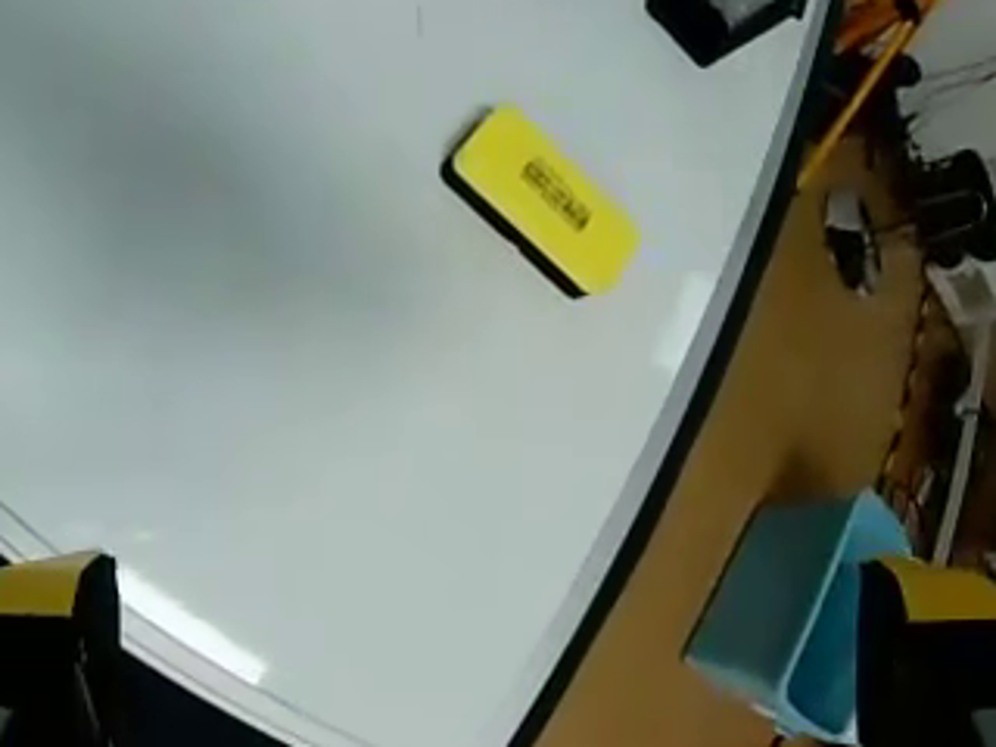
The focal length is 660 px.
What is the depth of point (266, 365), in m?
0.28
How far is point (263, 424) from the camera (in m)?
0.27
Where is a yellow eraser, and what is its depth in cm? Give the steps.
Location: (505, 169)
Opposite edges: (469, 134), (620, 273)
Span in pixels = √((620 − 469)² + (273 − 134)²) = 205 px
Actual span ≈ 11.1 cm
Distance = focal length × actual span / span in pixels = 660 × 11.1 / 205 = 35.7 cm
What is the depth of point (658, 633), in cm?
128.7
